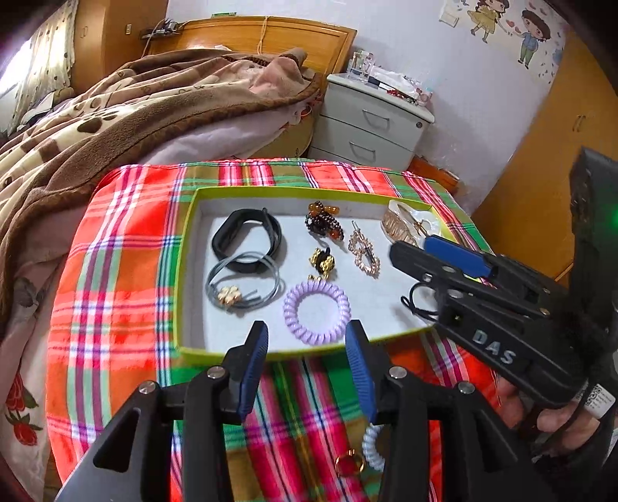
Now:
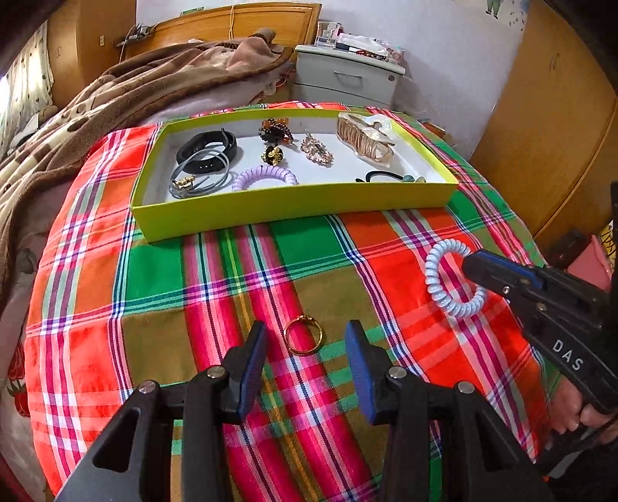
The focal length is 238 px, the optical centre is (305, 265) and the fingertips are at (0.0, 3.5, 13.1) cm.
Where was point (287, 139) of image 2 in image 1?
[336, 235]
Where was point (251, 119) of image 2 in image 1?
[296, 198]
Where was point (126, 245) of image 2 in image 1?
[163, 361]
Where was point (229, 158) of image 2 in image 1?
[275, 259]
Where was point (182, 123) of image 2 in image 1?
[216, 190]
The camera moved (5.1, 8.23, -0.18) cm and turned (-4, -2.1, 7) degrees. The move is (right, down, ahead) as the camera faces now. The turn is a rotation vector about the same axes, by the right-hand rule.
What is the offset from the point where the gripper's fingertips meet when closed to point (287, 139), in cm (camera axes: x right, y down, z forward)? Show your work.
Same point in image 1: (336, 235)
Lens distortion: too large to triangulate
Depth by eye ≈ 22.2 cm
Right of the camera ≈ -1.9 cm
Down from the camera ≈ -13.0 cm
From the fingertips = (right, down, depth) − fingertips = (-1.9, -13.0, 22.2) − (0.0, 3.5, 13.1) = (-1.9, -16.5, 9.1) cm
Between the fingers? no
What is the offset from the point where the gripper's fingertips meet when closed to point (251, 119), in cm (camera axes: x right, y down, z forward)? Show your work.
Same point in image 1: (296, 198)
Lens distortion: too large to triangulate
Depth by eye ≈ 22.5 cm
Right of the camera ≈ -6.1 cm
Down from the camera ≈ -16.3 cm
From the fingertips = (right, down, depth) − fingertips = (-6.1, -16.3, 22.5) − (0.0, 3.5, 13.1) = (-6.1, -19.8, 9.4) cm
Between the fingers? no
